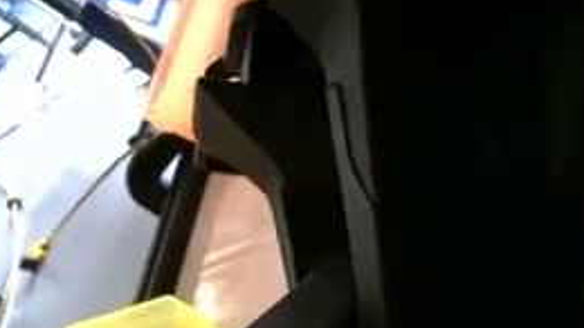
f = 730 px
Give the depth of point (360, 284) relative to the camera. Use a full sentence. Looking through the camera, point (360, 284) is about 8.0 cm away.
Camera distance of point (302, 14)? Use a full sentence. From the lens, point (302, 14) is about 8.1 cm away.
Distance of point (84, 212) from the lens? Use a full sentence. In camera coordinates, point (84, 212) has a depth of 299.9 cm.
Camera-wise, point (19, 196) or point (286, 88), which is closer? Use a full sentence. Weighing point (19, 196) against point (286, 88) for camera distance, the nearer is point (286, 88).
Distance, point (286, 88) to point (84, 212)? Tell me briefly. Straight-line distance, point (286, 88) to point (84, 212): 298.0 cm.
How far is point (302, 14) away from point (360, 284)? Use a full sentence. The distance separating point (302, 14) and point (360, 284) is roughly 3.0 cm.
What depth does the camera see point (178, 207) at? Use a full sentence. The camera is separated from point (178, 207) by 52.9 cm.
